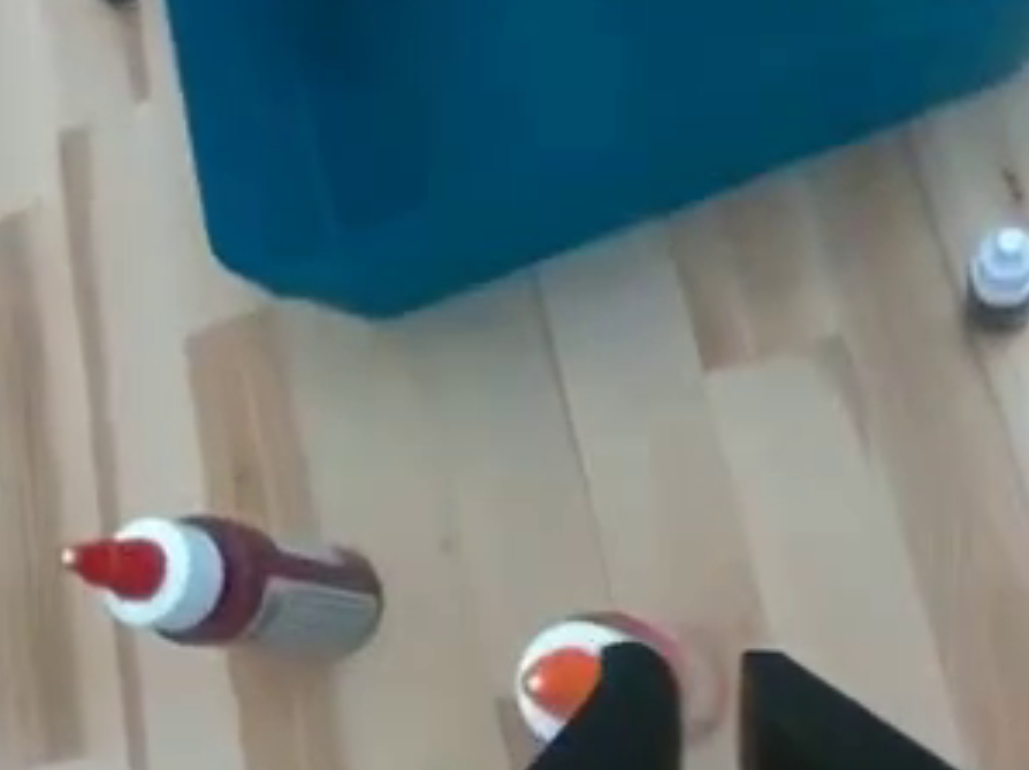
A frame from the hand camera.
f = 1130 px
For a two-finger grasp, how wide is the red bottle at 205,581 in mm? Return JSON.

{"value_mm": 32}

